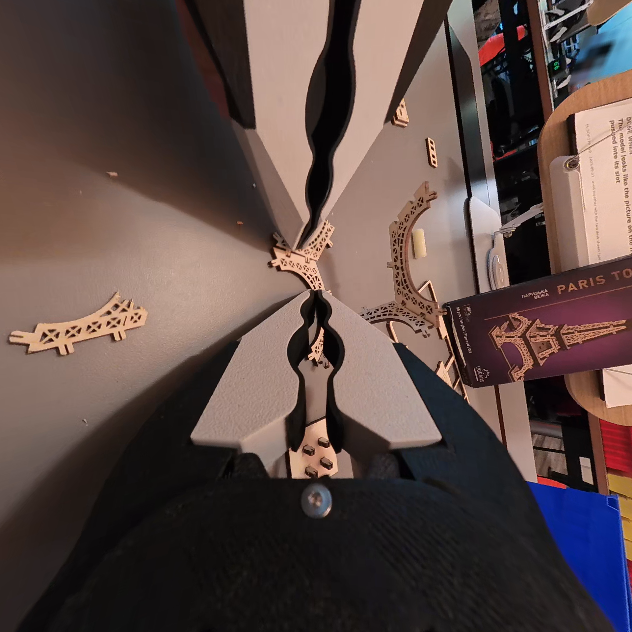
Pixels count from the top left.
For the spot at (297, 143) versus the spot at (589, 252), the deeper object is the spot at (589, 252).
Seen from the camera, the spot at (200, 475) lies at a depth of 5.7 cm.
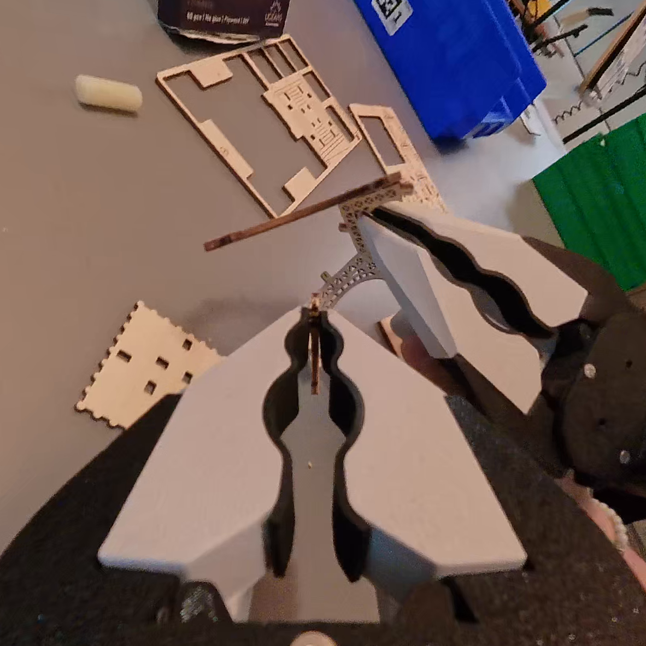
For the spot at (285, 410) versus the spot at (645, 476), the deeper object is the spot at (645, 476).
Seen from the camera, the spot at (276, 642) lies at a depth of 4.8 cm.
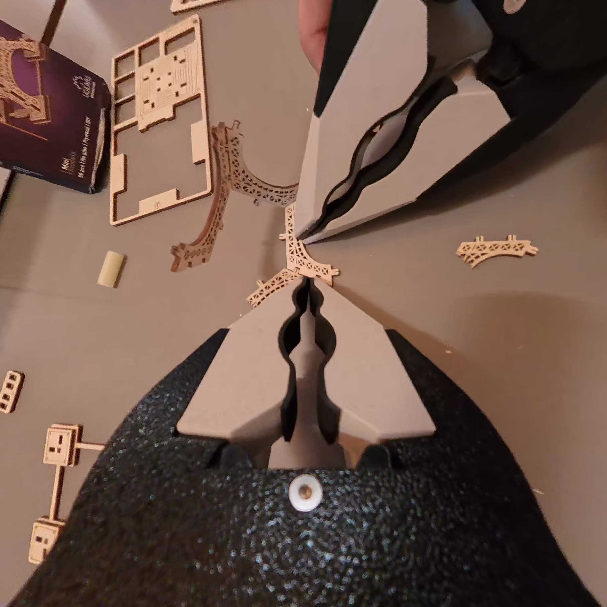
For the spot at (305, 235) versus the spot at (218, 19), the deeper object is the spot at (218, 19).
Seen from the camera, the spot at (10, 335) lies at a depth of 22.5 cm.
